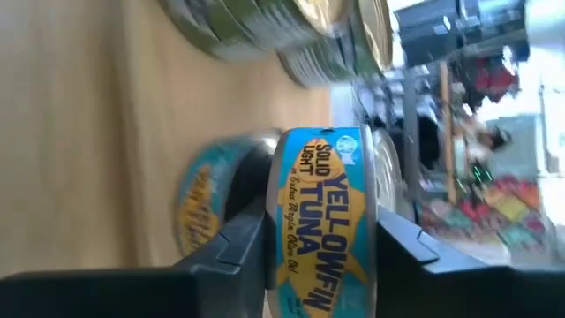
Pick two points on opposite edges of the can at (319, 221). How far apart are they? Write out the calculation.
Real span ≈ 2.9 cm
Opposite edges: (274, 222), (375, 221)
Span in the image = √((375 − 274)² + (222 − 221)²) = 101 px
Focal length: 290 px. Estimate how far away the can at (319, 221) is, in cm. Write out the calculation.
Depth = focal length × real span ÷ span in the image = 290 × 2.9 ÷ 101 = 8.3 cm
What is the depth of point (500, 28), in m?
2.043
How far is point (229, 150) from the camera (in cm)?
15.5
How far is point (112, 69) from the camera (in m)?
0.149
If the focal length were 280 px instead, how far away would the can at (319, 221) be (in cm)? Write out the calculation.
Depth = focal length × real span ÷ span in the image = 280 × 2.9 ÷ 101 = 8.0 cm
